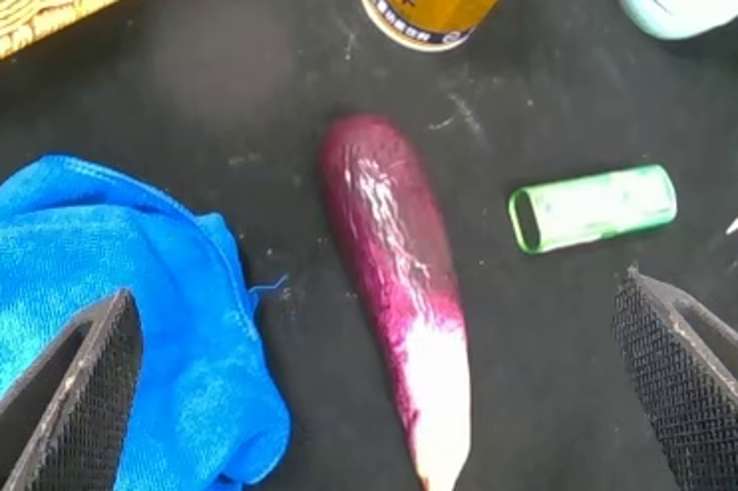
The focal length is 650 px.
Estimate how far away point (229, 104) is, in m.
0.28
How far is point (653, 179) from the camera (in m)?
0.32
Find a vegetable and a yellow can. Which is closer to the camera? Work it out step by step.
Vegetable: at (384, 215), depth: about 25.5 cm
Yellow can: at (428, 6), depth: about 29.0 cm
Compare the depths: 25.5 < 29.0
Closer to the camera: vegetable
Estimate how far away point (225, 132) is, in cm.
28.0
